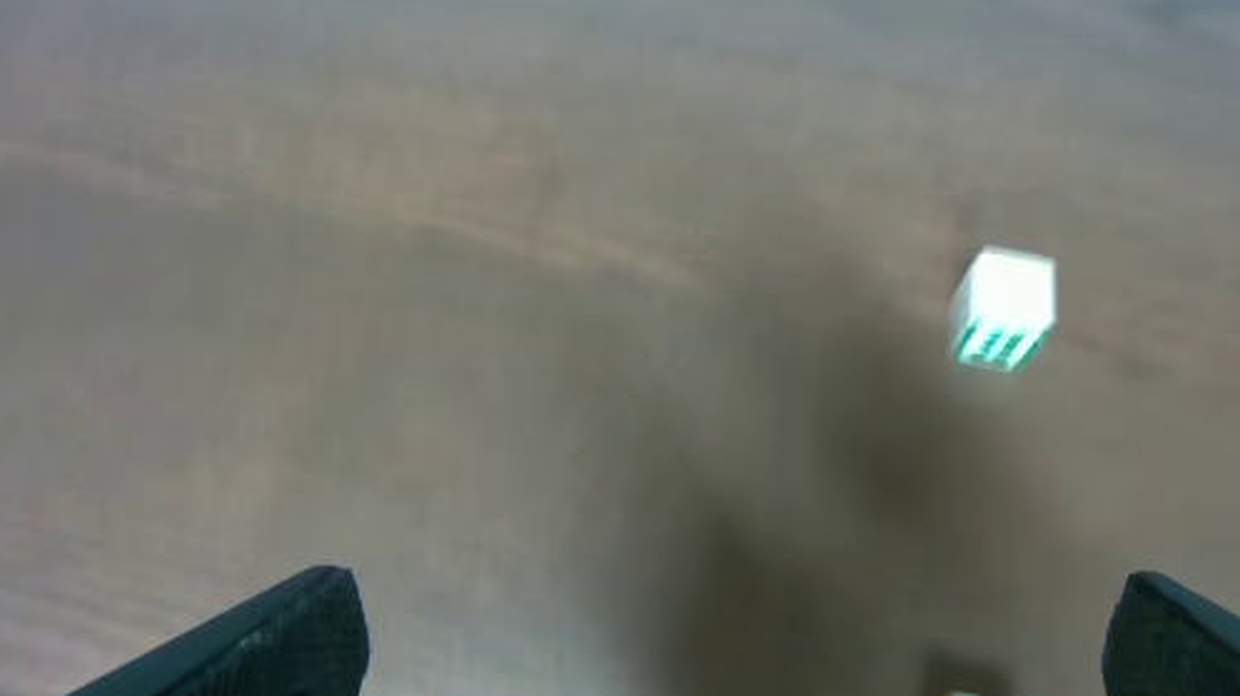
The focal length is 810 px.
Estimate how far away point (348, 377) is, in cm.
30.5
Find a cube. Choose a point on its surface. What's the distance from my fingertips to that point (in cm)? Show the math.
Where the fingertips would meet: at (722, 612), depth ≈ 9.5 cm
Cube: at (1004, 308), depth ≈ 30.9 cm
Forward = object depth − fingertip depth = 30.9 − 9.5 = 21.4 cm
Right of the fingertips ≈ 10.5 cm
Down from the fingertips ≈ -4.0 cm
Straight-line distance = √(forward² + right² + down²) = √(21.4² + 10.5² + (-4.0)²) = 24.2 cm
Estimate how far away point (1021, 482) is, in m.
0.30
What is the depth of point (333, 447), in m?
0.29
